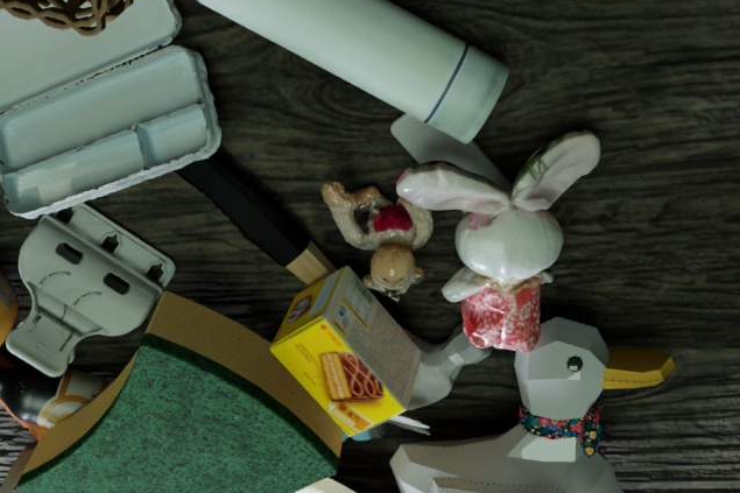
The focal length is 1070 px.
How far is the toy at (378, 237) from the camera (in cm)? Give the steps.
Opposite edges: (337, 182), (395, 300)
True span ≈ 10.5 cm
Span in pixels = sqrt((395 - 337)^2 + (300 - 182)^2) = 131 px
Depth = focal length * true span / span in pixels = 1070 * 10.5 / 131 = 85.8 cm
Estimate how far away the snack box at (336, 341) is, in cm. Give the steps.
Opposite edges: (296, 295), (401, 413)
True span ≈ 12.8 cm
Span in pixels = sqrt((401 - 296)^2 + (413 - 295)^2) = 158 px
Depth = focal length * true span / span in pixels = 1070 * 12.8 / 158 = 86.7 cm
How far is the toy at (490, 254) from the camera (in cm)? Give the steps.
Opposite edges: (535, 154), (533, 348)
True span ≈ 15.0 cm
Span in pixels = sqrt((535 - 533)^2 + (348 - 154)^2) = 194 px
Depth = focal length * true span / span in pixels = 1070 * 15.0 / 194 = 82.7 cm
